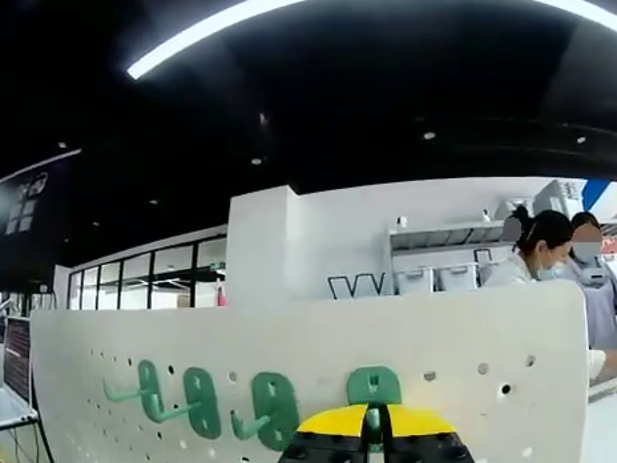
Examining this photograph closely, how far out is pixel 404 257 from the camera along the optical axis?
2482mm

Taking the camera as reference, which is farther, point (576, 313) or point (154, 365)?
point (154, 365)

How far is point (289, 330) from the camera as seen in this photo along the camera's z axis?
13.4 cm

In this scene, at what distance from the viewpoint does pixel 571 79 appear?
51.02 inches

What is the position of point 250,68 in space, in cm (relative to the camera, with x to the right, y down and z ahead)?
(-51.1, -126.7, 191.0)

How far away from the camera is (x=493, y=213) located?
7.700 feet

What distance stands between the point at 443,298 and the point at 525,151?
307.1 cm

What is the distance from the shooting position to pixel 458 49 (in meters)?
1.52

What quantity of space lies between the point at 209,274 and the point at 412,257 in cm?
281.4

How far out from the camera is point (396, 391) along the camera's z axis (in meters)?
0.11

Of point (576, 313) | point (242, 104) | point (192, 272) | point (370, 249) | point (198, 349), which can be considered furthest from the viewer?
point (192, 272)

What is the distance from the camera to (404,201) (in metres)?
2.71

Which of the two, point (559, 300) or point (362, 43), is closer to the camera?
point (559, 300)

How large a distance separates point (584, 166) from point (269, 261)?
377.6 centimetres

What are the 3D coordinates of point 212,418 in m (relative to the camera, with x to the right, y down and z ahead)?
(-0.063, 0.104, 0.132)

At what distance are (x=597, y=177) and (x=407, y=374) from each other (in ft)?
13.44

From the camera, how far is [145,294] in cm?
424.0

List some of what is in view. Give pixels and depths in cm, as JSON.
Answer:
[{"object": "white pegboard mounting plate", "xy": [488, 398], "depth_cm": 9.3}]
